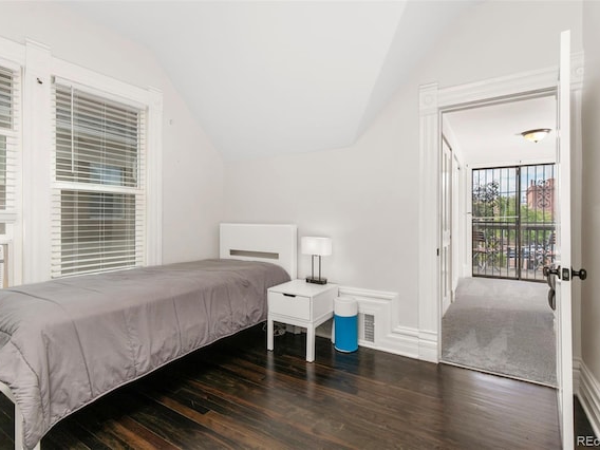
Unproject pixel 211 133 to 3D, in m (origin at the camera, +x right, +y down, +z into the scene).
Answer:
(-1.01, -1.05, 3.72)

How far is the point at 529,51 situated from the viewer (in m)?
2.27

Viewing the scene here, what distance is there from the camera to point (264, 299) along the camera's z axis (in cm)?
291

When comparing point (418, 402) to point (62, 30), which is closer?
point (418, 402)

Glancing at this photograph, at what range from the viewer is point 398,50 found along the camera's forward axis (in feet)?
7.87

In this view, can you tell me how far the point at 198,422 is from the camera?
6.05 ft

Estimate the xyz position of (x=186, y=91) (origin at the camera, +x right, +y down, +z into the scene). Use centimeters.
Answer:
(-119, -140, 340)

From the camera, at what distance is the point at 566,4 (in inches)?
84.7

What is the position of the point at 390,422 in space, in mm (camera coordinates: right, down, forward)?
(516, 1124, 1819)

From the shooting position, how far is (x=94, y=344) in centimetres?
170

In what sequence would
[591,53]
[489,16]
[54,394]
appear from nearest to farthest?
1. [54,394]
2. [591,53]
3. [489,16]

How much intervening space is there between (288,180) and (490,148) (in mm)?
4547

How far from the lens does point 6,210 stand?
2.27 metres

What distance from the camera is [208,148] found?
149 inches

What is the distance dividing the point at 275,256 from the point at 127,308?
172 cm

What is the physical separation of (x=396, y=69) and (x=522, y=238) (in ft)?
18.6

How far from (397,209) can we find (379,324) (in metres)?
1.04

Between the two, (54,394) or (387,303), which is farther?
(387,303)

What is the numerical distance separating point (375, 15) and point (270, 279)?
7.45 feet

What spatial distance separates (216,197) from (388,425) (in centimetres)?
298

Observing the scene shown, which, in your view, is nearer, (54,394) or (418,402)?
(54,394)

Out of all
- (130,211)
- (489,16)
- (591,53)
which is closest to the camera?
(591,53)

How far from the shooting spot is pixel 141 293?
2.03m
